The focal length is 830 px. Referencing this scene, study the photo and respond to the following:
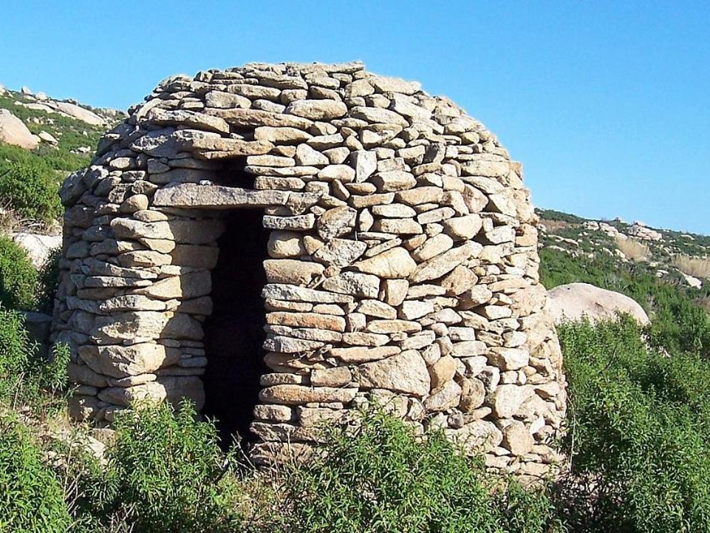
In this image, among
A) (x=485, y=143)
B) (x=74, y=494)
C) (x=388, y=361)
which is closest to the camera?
(x=74, y=494)

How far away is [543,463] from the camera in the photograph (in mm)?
6181

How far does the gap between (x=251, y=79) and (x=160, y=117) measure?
74 centimetres

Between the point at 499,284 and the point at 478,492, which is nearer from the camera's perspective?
the point at 478,492

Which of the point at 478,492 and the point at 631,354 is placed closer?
the point at 478,492

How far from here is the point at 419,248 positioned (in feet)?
19.0

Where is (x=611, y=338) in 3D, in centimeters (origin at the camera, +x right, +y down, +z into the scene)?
(331, 94, 1093)

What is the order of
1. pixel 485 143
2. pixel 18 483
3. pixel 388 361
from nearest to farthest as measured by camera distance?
pixel 18 483
pixel 388 361
pixel 485 143

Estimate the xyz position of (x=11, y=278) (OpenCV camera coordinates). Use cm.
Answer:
(-370, 13, 876)

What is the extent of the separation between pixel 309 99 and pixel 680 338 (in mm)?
9751

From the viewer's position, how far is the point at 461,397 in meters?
5.78

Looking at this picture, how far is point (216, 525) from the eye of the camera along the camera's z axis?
4.38m

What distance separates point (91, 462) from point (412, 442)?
1801 mm

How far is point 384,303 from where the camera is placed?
5.62 meters

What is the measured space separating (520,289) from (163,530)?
3273mm

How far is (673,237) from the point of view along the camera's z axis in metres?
36.7

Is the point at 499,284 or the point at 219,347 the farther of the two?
the point at 219,347

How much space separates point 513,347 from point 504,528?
6.47ft

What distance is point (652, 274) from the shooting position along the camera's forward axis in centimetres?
2346

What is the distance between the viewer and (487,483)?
4.81 metres

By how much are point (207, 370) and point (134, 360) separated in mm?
1925

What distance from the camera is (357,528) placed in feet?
12.5

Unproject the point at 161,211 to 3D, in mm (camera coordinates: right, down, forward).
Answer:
(-1394, -394, 5922)
